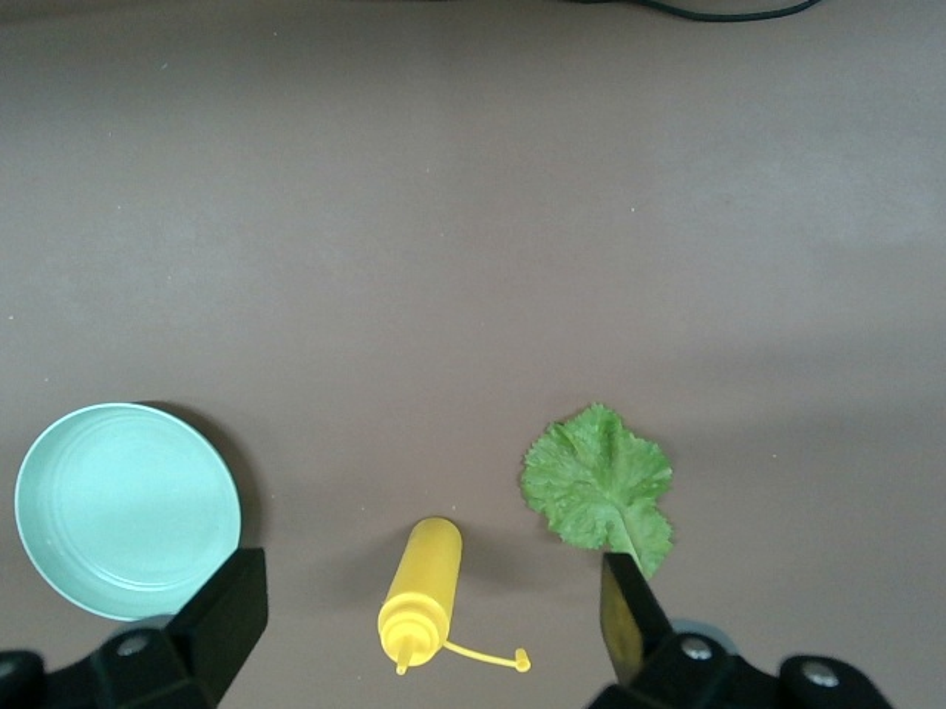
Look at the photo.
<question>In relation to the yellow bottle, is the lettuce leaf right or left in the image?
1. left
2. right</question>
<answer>2. right</answer>
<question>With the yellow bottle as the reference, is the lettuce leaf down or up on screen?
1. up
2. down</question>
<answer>1. up</answer>
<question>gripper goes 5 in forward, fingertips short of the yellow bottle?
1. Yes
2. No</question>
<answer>1. Yes</answer>
